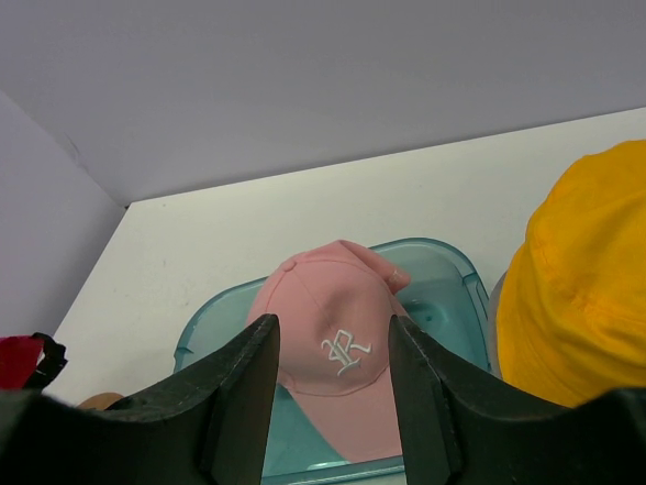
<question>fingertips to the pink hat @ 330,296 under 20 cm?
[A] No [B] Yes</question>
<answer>[A]</answer>
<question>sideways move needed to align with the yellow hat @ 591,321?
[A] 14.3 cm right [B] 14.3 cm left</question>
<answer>[A]</answer>
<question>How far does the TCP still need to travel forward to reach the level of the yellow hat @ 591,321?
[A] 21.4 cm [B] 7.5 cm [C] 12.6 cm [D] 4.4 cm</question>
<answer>[D]</answer>
